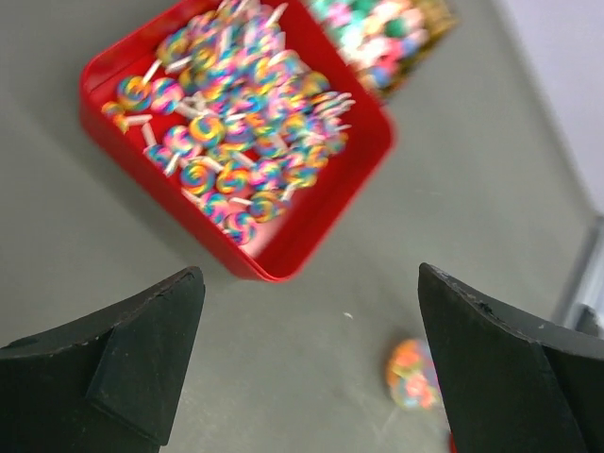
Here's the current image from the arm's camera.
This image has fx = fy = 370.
distance the spot at pixel (474,93) to the spot at pixel (491,24) (metres) = 0.127
camera-to-spot at pixel (142,246) distance (metres) = 0.266
the spot at pixel (314,237) distance from viewpoint (metres) = 0.291
distance the spot at pixel (314,237) to the spot at pixel (142,246) (metres) = 0.127
farther from lens, the spot at pixel (491,24) or the spot at pixel (516,387) = spot at pixel (491,24)
viewer distance to the spot at pixel (134,356) (metres) = 0.093
